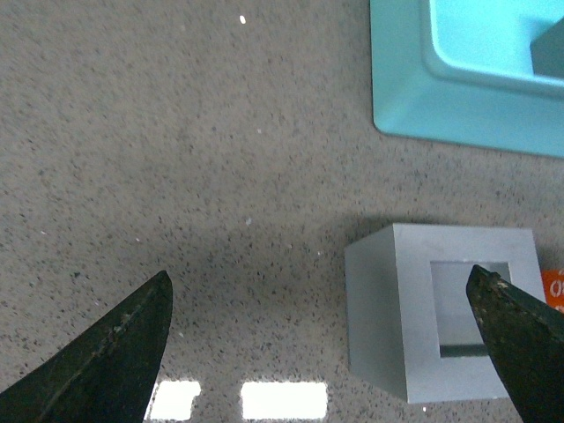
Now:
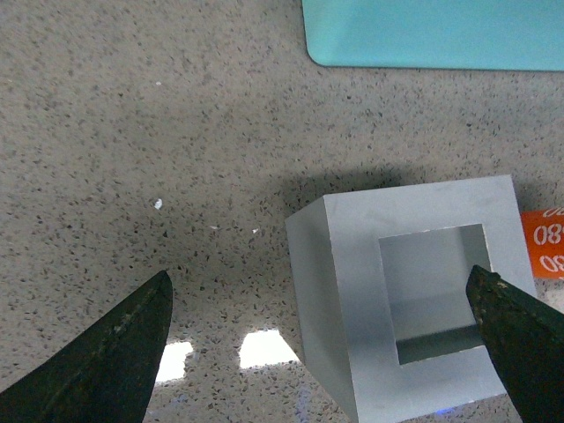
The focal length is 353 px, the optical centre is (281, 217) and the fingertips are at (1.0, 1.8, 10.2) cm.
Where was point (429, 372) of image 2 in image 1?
[462, 368]
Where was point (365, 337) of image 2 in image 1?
[416, 331]
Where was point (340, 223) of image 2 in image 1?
[403, 245]
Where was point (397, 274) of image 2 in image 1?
[440, 291]
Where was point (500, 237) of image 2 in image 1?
[522, 274]
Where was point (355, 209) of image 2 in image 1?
[414, 237]
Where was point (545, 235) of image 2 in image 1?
[559, 289]
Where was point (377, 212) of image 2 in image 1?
[430, 242]
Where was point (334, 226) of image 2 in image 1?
[398, 247]
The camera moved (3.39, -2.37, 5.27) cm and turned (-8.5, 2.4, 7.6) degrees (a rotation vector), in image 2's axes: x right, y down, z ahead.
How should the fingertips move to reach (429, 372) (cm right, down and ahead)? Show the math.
Same point in image 1: (462, 368)
Lens distortion: small
Without the rotation = (462, 368) rotated by (8.5, -2.4, -7.6) degrees = (450, 285)
Shift in y = 285 − 372 = -87 px
Pixels from centre = 285 − 217 = 68 px
Depth = (focal length × move down − pixels from centre × move ahead) ÷ shift = (353 × (-2.37) − 68 × 5.27) ÷ (-87) = (-836.61 − 358.36) ÷ (-87) = -1194.97 ÷ (-87) = 13.7 cm
Right of the camera = (x − centre x) × depth ÷ focal length = (429 − 281) × 13.7 ÷ 353 = 5.7 cm
Down from the camera = (y − centre y) × depth ÷ focal length = (372 − 217) × 13.7 ÷ 353 = 6.0 cm
From the fingertips = (right, down, depth) − fingertips = (5.7, 6.0, 13.7) − (1.0, 1.8, 10.2) = (4.7, 4.2, 3.5) cm
Between the fingers? no
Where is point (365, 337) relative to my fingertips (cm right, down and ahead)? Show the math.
Same point in image 1: (416, 331)
Lens distortion: small
Without the rotation = (416, 331) rotated by (8.5, -2.4, -7.6) degrees = (405, 258)
Shift in y = 258 − 337 = -79 px
Pixels from centre = 258 − 217 = 41 px
Depth = (focal length × move down − pixels from centre × move ahead) ÷ shift = (353 × (-2.37) − 41 × 5.27) ÷ (-79) = (-836.61 − 216.07) ÷ (-79) = -1052.68 ÷ (-79) = 13.3 cm
Right of the camera = (x − centre x) × depth ÷ focal length = (365 − 281) × 13.3 ÷ 353 = 3.2 cm
Down from the camera = (y − centre y) × depth ÷ focal length = (337 − 217) × 13.3 ÷ 353 = 4.5 cm
From the fingertips = (right, down, depth) − fingertips = (3.2, 4.5, 13.3) − (1.0, 1.8, 10.2) = (2.2, 2.7, 3.1) cm
Between the fingers? no
